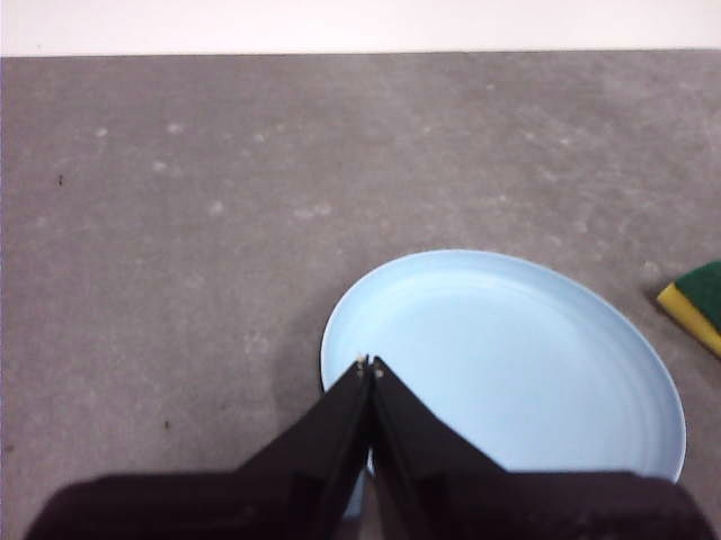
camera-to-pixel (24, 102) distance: 0.51 m.
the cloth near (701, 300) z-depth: 0.35 m.
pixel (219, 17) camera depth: 0.63 m.
